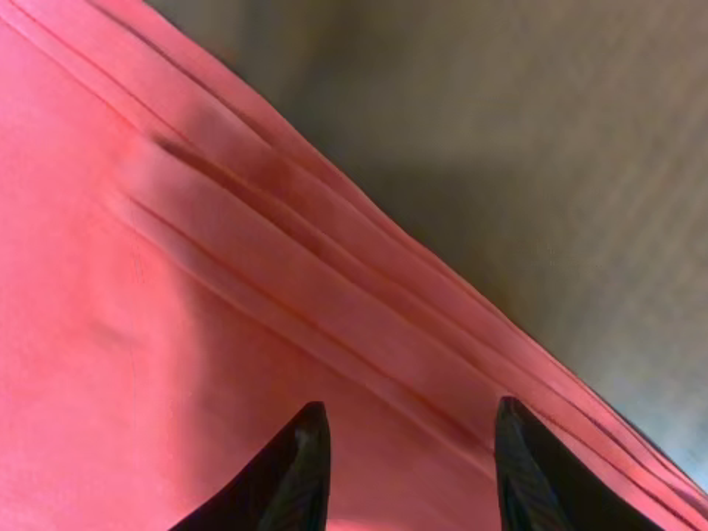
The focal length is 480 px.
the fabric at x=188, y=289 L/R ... left
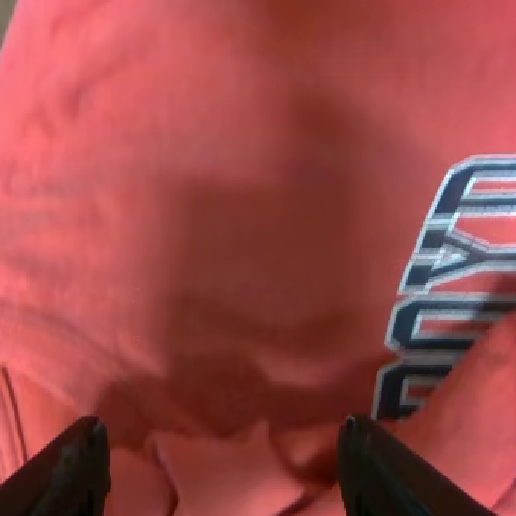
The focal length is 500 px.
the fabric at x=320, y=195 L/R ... right
